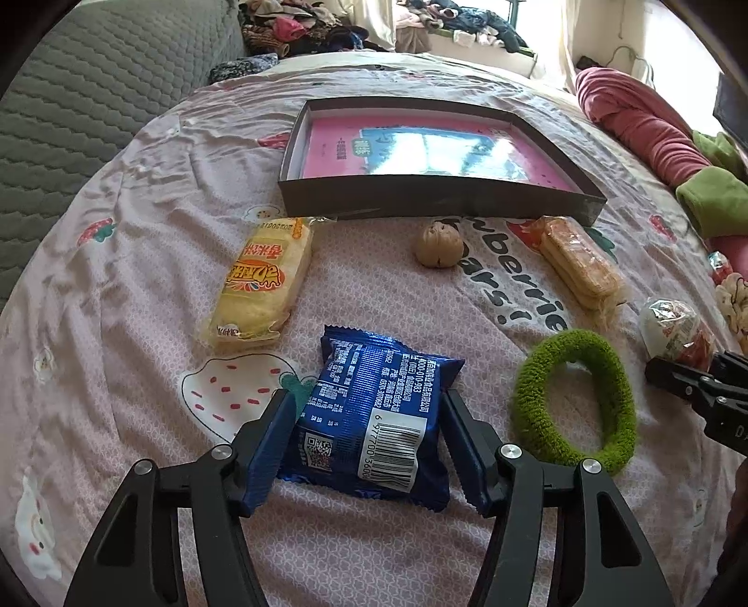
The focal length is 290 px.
### Seen from the camera, in which direction would pushing the walnut at (437, 247) sideways never bring it nearer to the yellow cake packet at (263, 281): left or right? Return JSON.
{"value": "right"}

### To put the yellow cake packet at (263, 281) on the opposite side of the walnut at (437, 247) in the camera's view, should it be moved left or right? Return JSON.
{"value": "right"}

### Leaving out the nearer of the blue snack packet at (364, 437) and the walnut at (437, 247) to the camera, is the walnut at (437, 247) the one left? Return JSON.
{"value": "yes"}

